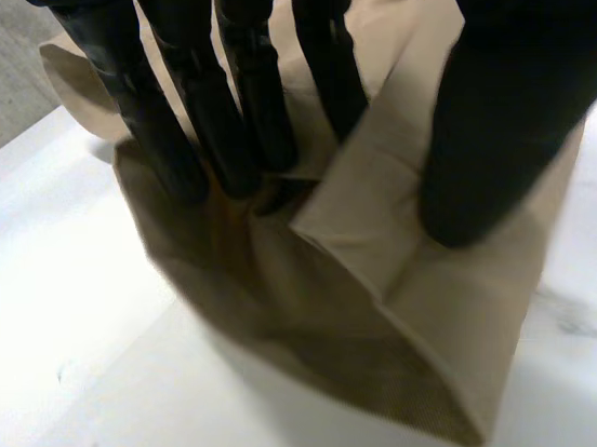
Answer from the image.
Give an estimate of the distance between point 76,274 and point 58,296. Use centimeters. 1.4 cm
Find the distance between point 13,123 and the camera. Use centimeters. 58.5 cm
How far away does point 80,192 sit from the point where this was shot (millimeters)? 319 mm
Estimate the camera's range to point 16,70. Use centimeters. 57.2 cm
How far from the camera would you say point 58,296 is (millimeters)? 233 mm
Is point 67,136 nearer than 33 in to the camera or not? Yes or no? Yes
